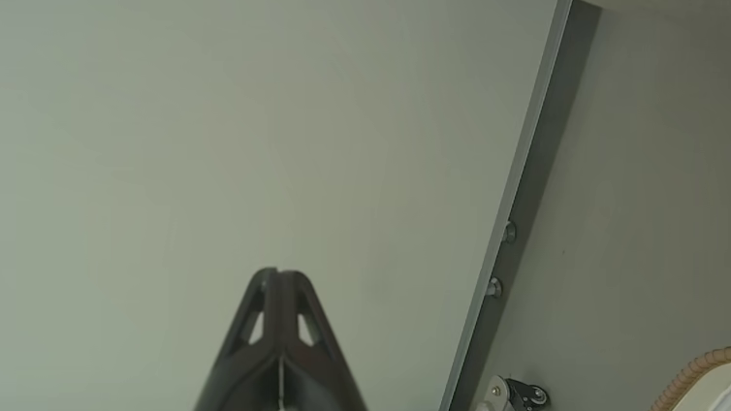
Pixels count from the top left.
measured depth of the point at column 395, row 52: 64 centimetres
true distance the point at column 3, row 326 to the point at column 395, row 52: 70 centimetres
straight-line distance the point at column 639, row 314 to the point at column 269, row 185: 49 centimetres
the point at column 269, row 185 distance to camera: 66 centimetres
the point at column 32, row 292 z-depth: 61 centimetres
real distance the point at column 32, row 292 to the point at column 334, row 88: 53 centimetres
depth to the point at column 3, row 326: 62 centimetres
